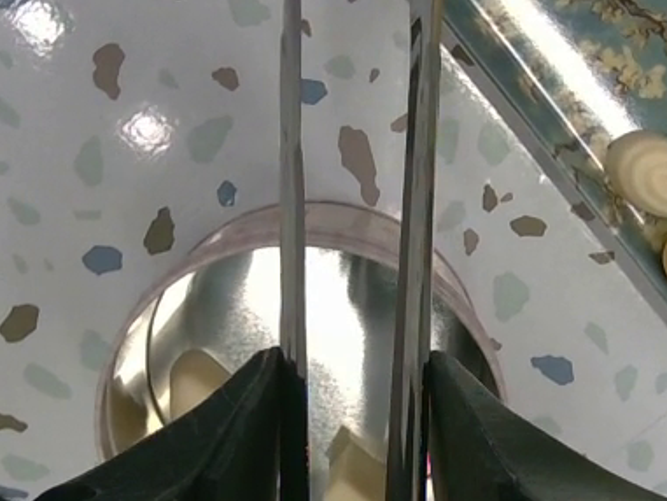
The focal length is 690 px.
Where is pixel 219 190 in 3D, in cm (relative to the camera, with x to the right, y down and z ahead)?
(-4.3, -2.3, 26.6)

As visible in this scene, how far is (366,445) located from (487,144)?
0.13 metres

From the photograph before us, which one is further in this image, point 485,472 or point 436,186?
point 436,186

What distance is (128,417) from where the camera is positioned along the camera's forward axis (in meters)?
0.25

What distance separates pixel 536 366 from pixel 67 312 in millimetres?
192

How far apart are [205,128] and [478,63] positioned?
102 mm

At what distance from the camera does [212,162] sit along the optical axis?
264 millimetres

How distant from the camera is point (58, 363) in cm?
28.6

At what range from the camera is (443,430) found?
0.12m

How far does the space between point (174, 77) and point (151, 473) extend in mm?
201

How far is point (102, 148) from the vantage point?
0.27 m

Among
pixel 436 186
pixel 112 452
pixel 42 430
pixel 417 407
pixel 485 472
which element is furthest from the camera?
pixel 42 430

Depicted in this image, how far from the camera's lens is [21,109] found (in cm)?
26.3

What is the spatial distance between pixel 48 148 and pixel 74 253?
0.04 meters

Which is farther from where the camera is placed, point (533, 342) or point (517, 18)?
point (533, 342)

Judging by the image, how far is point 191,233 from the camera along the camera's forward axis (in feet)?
0.89

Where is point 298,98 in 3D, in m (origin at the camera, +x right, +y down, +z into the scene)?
(-0.012, -0.054, 0.252)

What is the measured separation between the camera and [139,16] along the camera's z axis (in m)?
0.25

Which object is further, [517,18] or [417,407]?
[517,18]

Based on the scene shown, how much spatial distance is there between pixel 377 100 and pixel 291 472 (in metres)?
0.16

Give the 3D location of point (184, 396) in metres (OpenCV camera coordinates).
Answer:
(-0.056, 0.056, 0.262)

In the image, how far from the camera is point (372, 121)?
258mm

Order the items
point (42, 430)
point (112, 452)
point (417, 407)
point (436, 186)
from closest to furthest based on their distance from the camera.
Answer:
point (417, 407) < point (112, 452) < point (436, 186) < point (42, 430)
